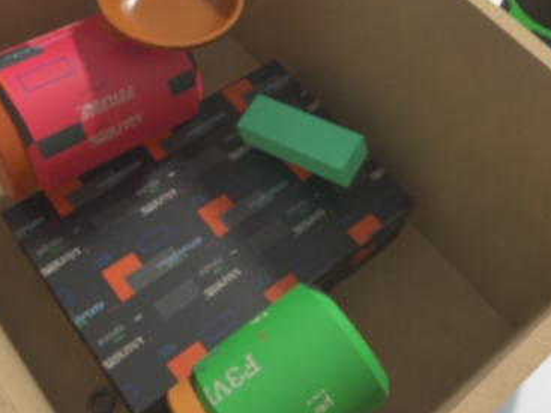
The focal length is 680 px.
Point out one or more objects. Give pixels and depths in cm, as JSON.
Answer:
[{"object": "jar", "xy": [278, 394], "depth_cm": 35.4}, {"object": "block", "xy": [304, 140], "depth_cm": 44.6}]

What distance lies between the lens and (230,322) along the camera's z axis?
1.391 feet

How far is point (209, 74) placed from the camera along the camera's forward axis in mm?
589

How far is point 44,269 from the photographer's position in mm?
431

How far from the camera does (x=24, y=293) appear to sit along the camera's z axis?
487mm

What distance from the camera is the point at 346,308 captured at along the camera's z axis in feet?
1.633

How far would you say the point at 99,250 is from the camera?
0.439 metres

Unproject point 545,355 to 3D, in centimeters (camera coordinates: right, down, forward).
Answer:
(10.4, 5.7, 26.4)

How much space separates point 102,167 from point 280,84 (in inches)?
5.62

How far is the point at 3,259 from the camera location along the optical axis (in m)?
0.498

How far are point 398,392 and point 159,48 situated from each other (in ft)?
0.903

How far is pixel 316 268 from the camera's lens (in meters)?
0.445

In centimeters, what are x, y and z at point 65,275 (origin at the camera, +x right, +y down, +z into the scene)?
(-12.8, 4.1, 43.0)
